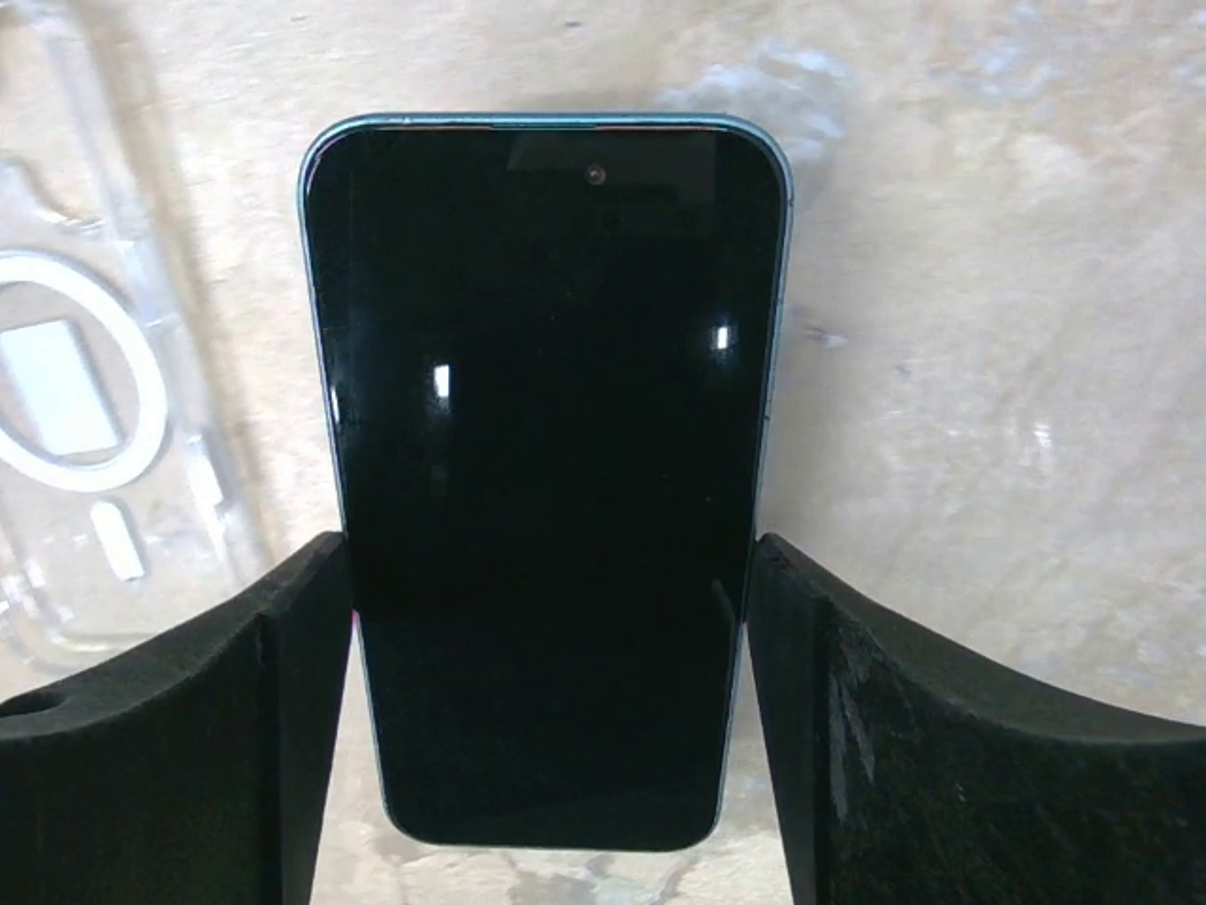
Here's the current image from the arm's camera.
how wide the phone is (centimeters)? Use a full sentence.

To fit around the phone, the fingers should spread 7 cm.

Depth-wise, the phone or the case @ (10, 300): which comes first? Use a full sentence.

Depth-wise, of the phone and the case @ (10, 300), the nearer is the phone.

